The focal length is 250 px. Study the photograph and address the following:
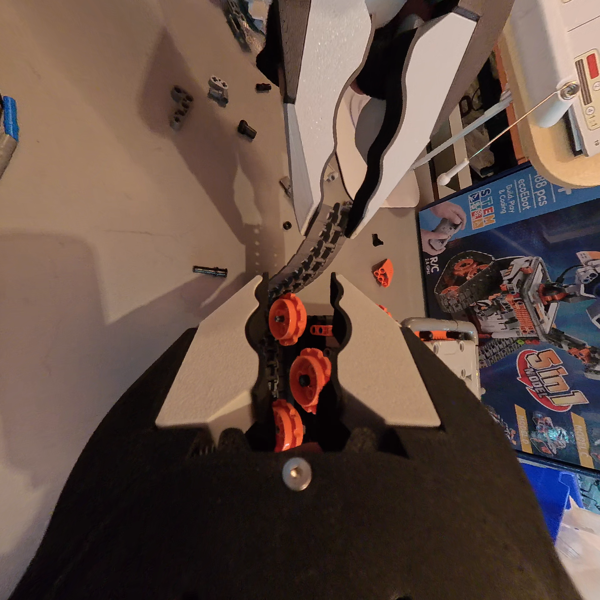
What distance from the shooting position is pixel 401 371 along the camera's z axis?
7.6cm

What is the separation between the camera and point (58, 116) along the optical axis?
6.09 inches

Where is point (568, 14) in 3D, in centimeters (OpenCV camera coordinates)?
(19.2, -20.4, 17.9)

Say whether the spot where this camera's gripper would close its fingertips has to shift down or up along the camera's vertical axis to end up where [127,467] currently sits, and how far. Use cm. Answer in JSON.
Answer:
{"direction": "down", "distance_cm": 5.0}

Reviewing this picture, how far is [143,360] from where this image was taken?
0.163 meters

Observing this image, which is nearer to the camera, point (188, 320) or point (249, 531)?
point (249, 531)

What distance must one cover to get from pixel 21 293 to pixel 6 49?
142 mm

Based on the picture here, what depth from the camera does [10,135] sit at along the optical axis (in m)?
0.138

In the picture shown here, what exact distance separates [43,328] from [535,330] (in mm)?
412

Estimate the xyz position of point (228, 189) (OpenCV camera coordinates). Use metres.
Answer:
(-0.060, -0.094, 0.214)

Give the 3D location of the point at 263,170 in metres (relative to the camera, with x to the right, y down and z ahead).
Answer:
(-0.034, -0.122, 0.237)

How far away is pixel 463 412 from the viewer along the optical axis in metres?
0.065

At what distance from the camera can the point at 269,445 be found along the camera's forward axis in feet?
0.596

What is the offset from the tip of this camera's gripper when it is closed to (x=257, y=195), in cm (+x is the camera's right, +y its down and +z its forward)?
(-3.9, -8.0, 7.7)

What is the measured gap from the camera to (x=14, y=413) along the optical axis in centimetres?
12.8

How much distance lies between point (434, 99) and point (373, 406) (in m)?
0.138

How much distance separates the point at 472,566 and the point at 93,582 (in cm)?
5.7

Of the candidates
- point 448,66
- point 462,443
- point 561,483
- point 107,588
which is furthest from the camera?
point 561,483

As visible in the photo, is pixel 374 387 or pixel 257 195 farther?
pixel 257 195

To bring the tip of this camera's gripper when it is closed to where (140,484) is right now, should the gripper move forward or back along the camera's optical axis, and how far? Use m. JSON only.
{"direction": "back", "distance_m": 0.102}

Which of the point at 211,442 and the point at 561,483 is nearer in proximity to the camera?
the point at 211,442

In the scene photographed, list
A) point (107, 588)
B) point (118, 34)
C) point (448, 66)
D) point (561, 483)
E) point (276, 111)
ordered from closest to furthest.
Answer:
point (107, 588), point (448, 66), point (118, 34), point (276, 111), point (561, 483)

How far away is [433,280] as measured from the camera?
0.354 meters

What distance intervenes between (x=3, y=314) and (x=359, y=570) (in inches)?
7.50

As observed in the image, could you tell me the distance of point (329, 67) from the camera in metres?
0.101

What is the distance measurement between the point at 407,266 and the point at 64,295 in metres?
0.356

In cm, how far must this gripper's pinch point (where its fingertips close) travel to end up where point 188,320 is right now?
9.1
